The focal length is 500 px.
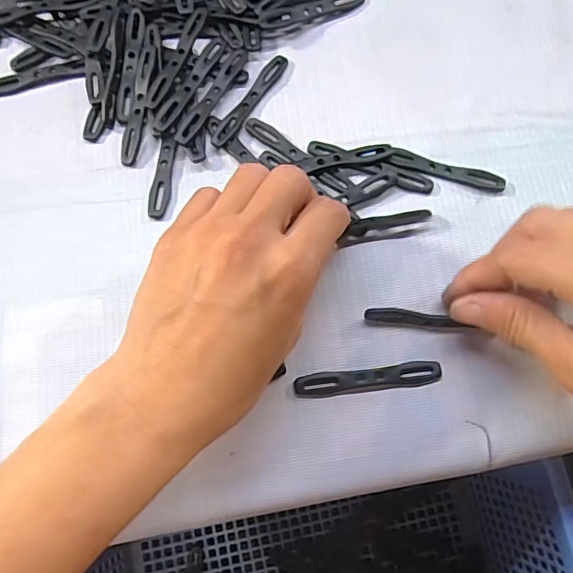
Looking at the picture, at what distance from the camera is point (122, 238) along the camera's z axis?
256 millimetres

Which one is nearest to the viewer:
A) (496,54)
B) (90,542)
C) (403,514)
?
(90,542)

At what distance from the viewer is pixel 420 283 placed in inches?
9.91

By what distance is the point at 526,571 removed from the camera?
1.061ft

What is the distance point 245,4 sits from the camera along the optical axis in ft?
0.929

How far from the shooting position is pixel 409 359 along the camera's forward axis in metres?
0.241

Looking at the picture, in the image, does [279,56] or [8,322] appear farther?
[279,56]

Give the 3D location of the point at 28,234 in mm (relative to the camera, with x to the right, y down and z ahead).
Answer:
(-131, -26, 254)

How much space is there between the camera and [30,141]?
10.60 inches

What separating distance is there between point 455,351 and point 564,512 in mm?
127

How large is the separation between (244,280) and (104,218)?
117 mm

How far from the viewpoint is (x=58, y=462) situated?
172mm

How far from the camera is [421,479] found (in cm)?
23.2

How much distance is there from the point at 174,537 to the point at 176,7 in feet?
1.142

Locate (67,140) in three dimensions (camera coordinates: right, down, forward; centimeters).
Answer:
(-11.8, -7.8, 27.0)

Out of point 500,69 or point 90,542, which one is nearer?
point 90,542

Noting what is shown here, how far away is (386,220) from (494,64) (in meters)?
0.117

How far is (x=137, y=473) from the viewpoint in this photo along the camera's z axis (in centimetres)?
17.6

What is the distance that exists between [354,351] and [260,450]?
64mm

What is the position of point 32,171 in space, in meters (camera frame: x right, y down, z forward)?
(-0.134, -0.061, 0.265)

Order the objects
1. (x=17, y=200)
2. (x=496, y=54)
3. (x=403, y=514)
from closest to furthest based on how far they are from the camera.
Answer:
(x=17, y=200) → (x=496, y=54) → (x=403, y=514)

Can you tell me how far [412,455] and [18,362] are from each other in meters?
0.191

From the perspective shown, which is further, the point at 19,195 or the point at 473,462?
the point at 19,195
